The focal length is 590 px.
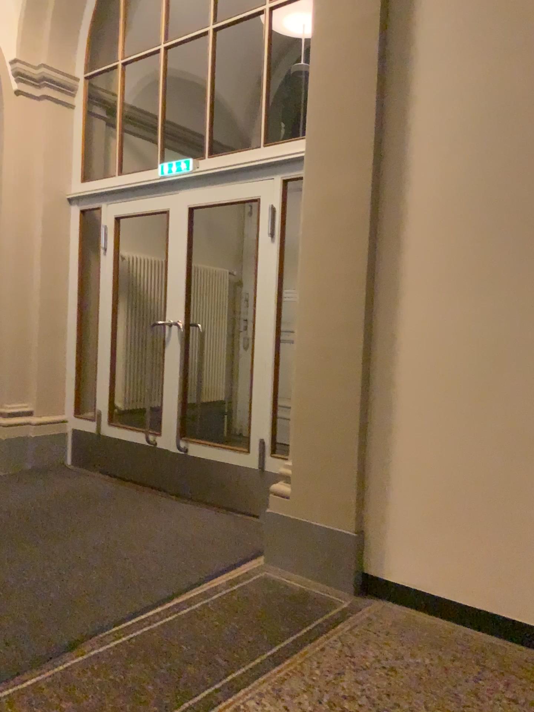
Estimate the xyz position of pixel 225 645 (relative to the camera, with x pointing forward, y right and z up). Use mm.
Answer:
(2270, -156, -1142)

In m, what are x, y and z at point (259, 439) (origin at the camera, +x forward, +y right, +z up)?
(3.91, -0.05, -0.60)

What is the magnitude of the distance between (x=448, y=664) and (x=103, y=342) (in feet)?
11.4

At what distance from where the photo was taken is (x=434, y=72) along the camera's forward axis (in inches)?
103

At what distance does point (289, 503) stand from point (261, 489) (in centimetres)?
85

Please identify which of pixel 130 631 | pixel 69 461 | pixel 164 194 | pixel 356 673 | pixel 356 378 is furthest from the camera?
pixel 69 461

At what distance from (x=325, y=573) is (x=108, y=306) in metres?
2.82

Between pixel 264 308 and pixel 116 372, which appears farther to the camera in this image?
pixel 116 372

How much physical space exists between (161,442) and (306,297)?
1.97 m

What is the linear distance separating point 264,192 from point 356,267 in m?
1.28

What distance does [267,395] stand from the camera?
380 cm

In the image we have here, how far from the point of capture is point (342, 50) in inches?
111

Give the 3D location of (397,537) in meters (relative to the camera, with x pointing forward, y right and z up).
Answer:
(2.72, 0.61, -0.87)

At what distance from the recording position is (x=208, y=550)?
10.5ft

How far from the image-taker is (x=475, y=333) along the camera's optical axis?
8.22 feet

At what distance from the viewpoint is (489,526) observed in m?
2.46

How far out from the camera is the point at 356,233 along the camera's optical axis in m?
2.76

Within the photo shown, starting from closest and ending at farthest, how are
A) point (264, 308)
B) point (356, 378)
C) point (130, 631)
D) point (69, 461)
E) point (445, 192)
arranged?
point (130, 631)
point (445, 192)
point (356, 378)
point (264, 308)
point (69, 461)

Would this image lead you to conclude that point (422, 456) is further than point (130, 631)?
Yes

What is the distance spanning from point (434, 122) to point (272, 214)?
1350 mm

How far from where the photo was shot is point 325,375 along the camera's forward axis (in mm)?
2877

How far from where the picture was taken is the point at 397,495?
272cm
